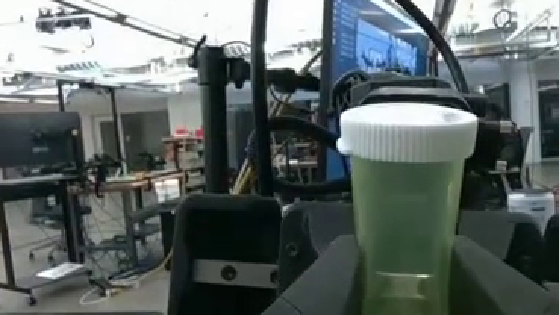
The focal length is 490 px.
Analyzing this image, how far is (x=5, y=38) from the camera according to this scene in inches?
202.28

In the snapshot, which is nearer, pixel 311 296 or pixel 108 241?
pixel 311 296

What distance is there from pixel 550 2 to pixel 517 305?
5231 mm

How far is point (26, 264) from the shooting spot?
4.435 meters

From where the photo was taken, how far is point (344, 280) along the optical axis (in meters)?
0.080

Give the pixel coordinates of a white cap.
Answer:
(409,134)

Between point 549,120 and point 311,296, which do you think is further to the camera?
point 549,120

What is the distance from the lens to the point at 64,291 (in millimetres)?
4050

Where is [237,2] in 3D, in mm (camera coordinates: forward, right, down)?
(4821, -376, -1471)

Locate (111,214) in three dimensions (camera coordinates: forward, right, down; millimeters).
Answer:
(4717, -1489, 520)

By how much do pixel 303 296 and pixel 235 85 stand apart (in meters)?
0.974

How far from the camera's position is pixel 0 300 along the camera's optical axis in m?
3.986

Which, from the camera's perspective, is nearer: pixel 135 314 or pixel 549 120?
pixel 135 314

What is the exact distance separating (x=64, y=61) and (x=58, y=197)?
1.637m

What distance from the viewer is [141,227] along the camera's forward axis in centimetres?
456.9

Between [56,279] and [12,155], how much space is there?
3.335ft

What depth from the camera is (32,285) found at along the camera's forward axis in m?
4.020

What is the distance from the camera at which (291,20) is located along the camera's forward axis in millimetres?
4698
